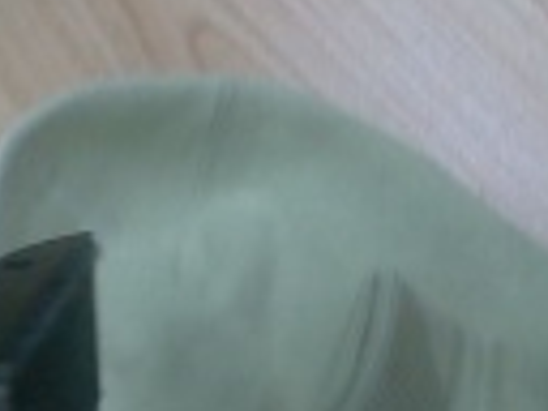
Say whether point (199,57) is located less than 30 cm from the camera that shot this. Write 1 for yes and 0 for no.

1

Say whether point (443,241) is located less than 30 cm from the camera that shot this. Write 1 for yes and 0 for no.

1

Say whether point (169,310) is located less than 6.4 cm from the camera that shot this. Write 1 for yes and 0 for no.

0

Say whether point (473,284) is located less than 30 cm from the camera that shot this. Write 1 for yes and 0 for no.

1

